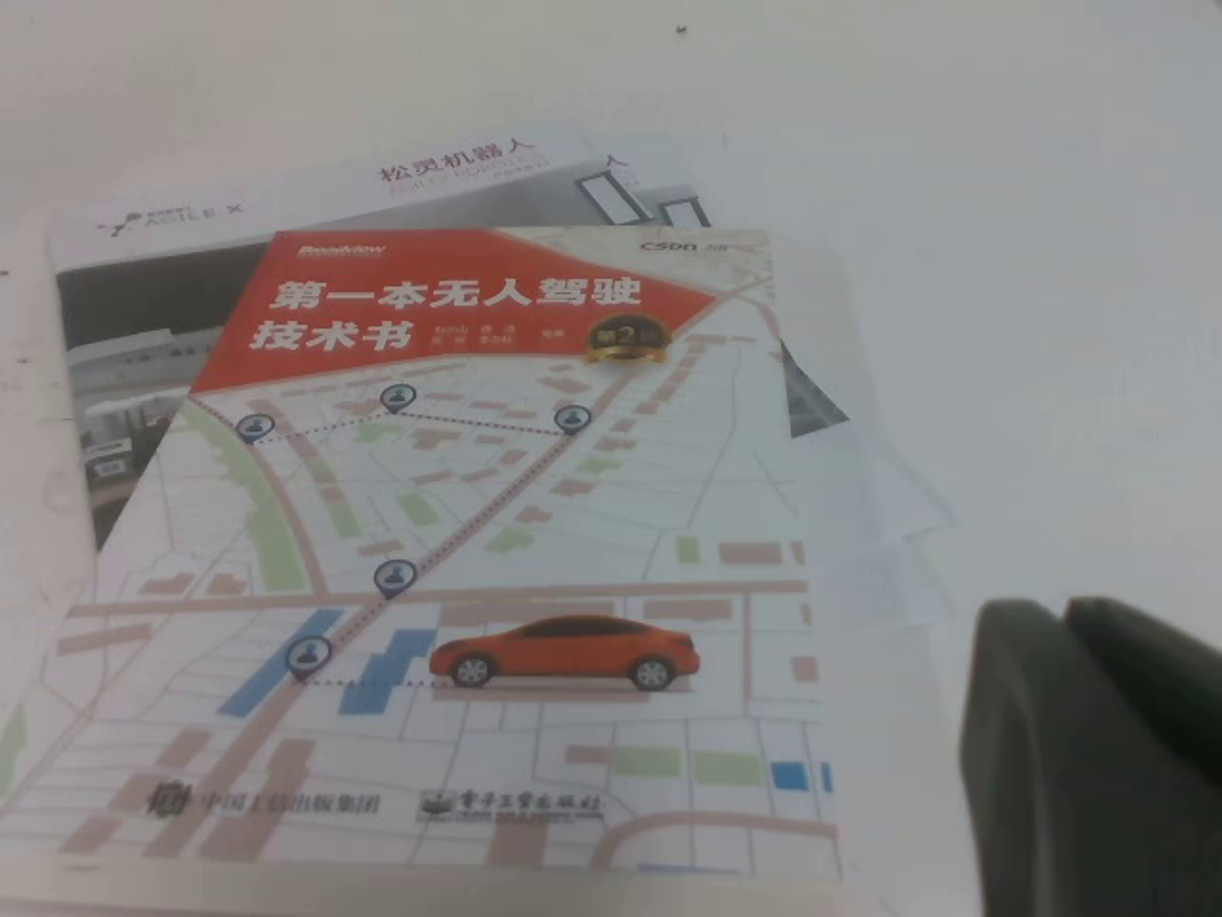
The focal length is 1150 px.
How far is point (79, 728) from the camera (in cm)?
25.6
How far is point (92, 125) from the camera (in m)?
0.540
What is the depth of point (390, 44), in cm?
60.0
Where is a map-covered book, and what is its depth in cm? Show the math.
Location: (451, 593)
Opposite edges: (94, 582), (803, 544)
Size in the image = √((803 - 94)² + (582 - 544)²) = 710 px
Physical size ≈ 17.7 cm
Depth = focal length × physical size / size in the image = 1150 × 17.7 / 710 = 28.7 cm
